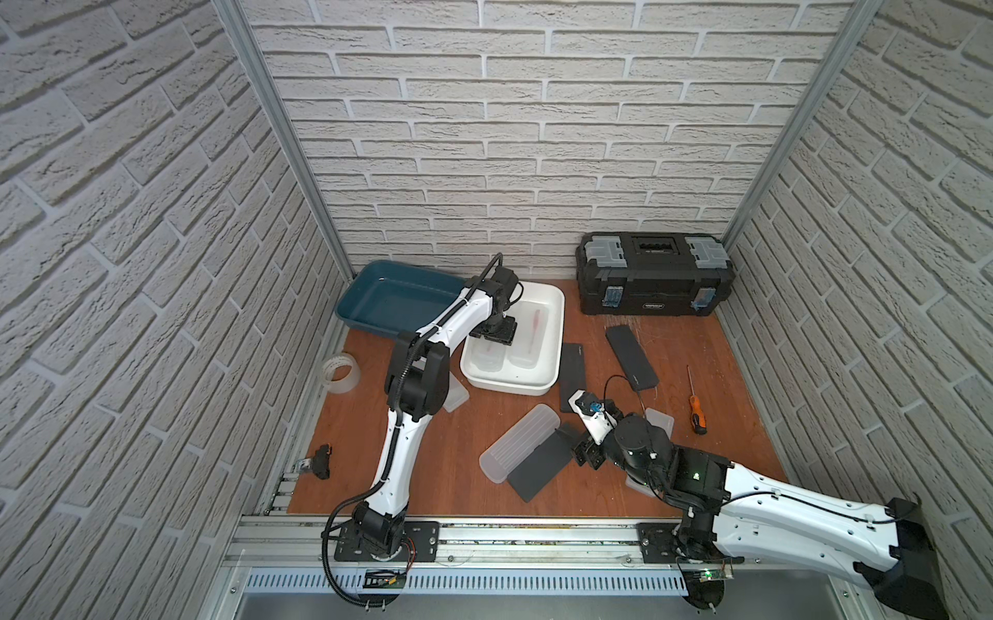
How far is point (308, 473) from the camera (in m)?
0.837
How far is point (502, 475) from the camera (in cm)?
82.8
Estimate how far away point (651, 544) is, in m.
0.751
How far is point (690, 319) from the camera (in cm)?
113.0
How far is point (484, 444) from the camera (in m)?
0.888
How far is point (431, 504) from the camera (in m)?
0.805
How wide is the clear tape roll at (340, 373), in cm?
11.9
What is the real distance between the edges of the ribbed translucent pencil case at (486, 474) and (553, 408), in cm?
22.0
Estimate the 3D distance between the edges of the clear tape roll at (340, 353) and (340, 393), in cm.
10.6
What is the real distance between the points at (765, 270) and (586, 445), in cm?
73.1
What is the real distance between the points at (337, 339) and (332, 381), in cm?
15.3
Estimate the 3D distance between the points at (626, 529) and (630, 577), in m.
0.086
